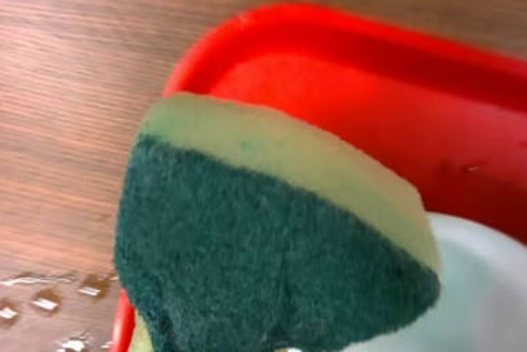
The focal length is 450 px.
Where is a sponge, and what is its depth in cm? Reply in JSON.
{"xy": [276, 247], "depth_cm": 7.9}
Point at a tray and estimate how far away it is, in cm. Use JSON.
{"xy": [518, 140], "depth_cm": 17.5}
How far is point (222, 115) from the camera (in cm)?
8.6
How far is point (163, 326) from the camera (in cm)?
8.2
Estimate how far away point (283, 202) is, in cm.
7.8
